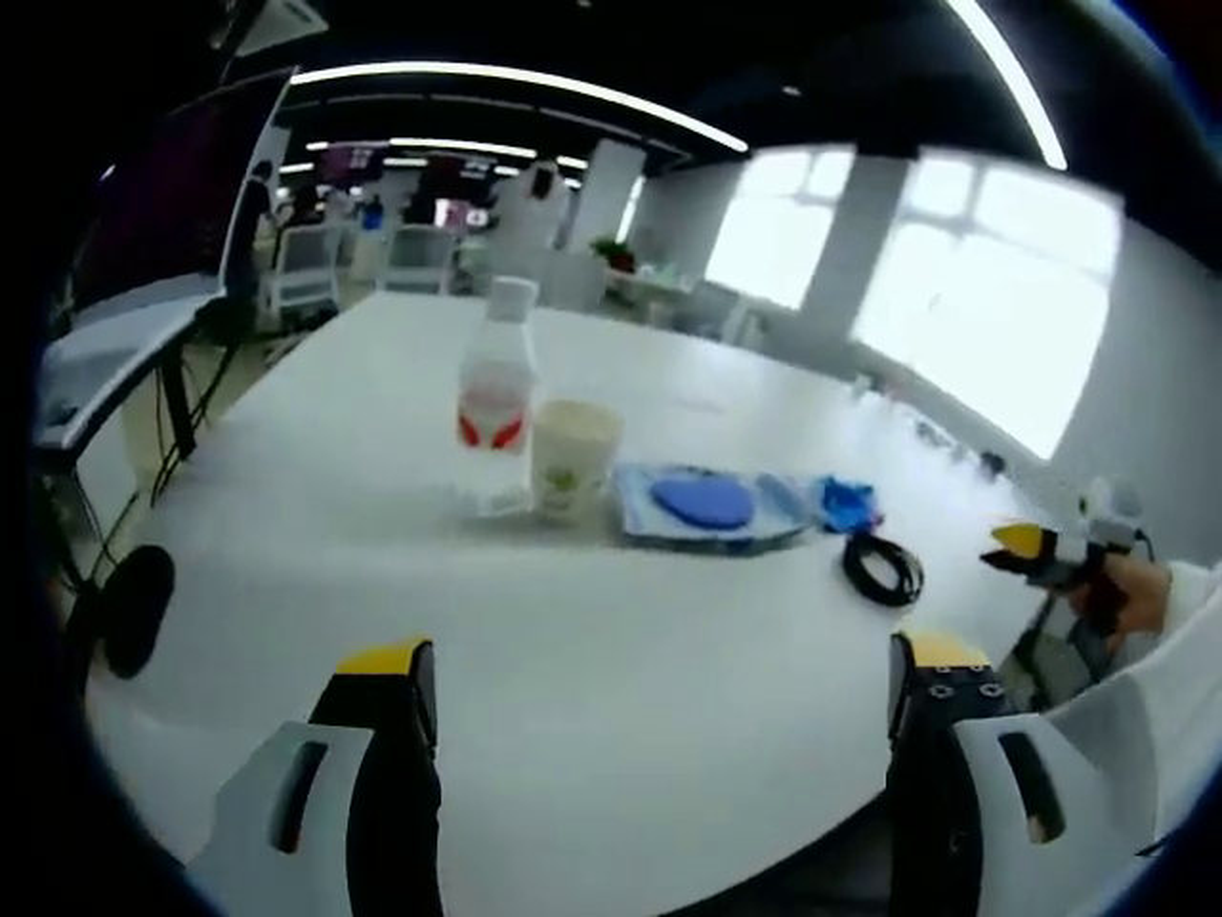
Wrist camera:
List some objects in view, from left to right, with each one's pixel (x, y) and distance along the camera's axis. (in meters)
1. white office chair: [419, 258]; 1.971 m
2. clear plastic bottle: [497, 384]; 0.244 m
3. white office chair: [571, 281]; 1.334 m
4. paper cup: [573, 444]; 0.279 m
5. green potted plant: [617, 255]; 3.335 m
6. blue wipes package: [676, 507]; 0.368 m
7. white office chair: [743, 327]; 3.069 m
8. black cable coil: [858, 547]; 0.402 m

